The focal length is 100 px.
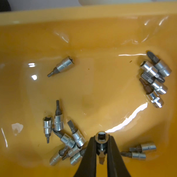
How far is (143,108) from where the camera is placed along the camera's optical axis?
0.118m

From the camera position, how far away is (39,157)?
0.150 metres

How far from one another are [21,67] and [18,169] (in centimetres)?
12.5

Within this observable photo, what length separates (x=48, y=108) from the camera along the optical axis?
133 mm

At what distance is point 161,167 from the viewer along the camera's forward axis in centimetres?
11.2

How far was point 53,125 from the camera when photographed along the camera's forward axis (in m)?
0.135

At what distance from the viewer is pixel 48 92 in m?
0.129

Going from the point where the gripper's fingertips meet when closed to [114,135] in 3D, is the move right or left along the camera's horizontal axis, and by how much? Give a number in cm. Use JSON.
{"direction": "right", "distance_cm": 2.2}

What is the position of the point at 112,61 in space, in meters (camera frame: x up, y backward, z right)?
(0.029, -0.112, 0.028)

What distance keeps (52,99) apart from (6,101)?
0.056 m

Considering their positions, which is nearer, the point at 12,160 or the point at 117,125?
the point at 117,125

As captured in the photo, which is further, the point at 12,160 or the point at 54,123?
the point at 12,160

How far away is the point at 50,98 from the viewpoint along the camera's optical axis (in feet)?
0.427

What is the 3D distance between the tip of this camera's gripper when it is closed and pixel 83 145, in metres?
0.051

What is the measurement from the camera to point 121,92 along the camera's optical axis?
0.118 m

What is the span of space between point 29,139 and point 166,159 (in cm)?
17.9

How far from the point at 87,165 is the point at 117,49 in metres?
0.099

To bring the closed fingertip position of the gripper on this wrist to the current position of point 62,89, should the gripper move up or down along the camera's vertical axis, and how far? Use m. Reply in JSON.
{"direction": "up", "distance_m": 0.048}

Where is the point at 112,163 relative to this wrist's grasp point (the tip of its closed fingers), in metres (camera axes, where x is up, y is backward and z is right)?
(0.004, 0.032, 0.003)

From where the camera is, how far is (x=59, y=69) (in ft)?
0.376

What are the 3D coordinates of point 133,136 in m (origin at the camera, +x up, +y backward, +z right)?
(-0.060, -0.127, 0.060)

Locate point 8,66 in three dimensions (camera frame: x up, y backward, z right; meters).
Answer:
(0.024, -0.125, -0.090)

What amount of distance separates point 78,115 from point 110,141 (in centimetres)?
5.7

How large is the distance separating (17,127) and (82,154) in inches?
3.61
